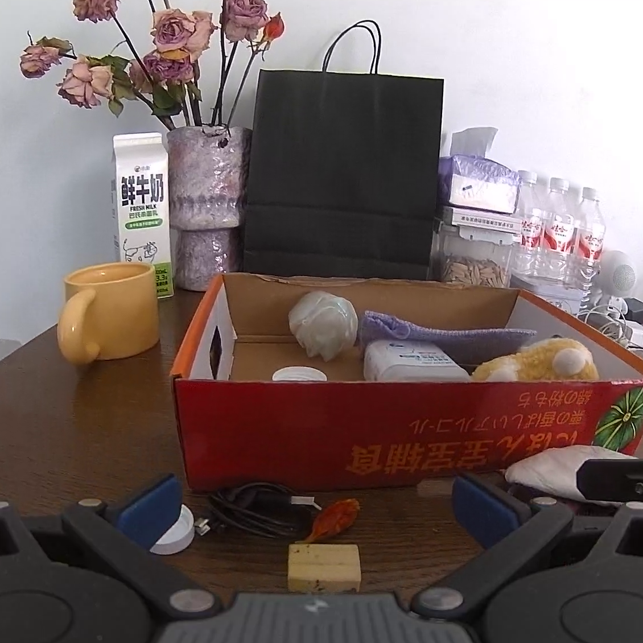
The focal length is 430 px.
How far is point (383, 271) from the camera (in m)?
0.556
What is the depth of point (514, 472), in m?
0.212
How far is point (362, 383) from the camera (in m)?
0.197
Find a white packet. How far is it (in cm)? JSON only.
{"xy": [411, 361], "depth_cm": 29.1}
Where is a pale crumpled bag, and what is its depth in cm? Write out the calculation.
Location: (323, 324)
Opposite edges: (305, 294), (344, 352)
Apparent size = √((344 − 305)² + (352 − 294)²) = 70 px
Physical size ≈ 6.4 cm
Depth = focal length × physical size / apparent size = 430 × 6.4 / 70 = 39.3 cm
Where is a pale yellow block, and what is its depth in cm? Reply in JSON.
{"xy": [323, 567], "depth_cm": 16.8}
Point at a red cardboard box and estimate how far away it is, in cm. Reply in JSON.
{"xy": [411, 430], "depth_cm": 21.3}
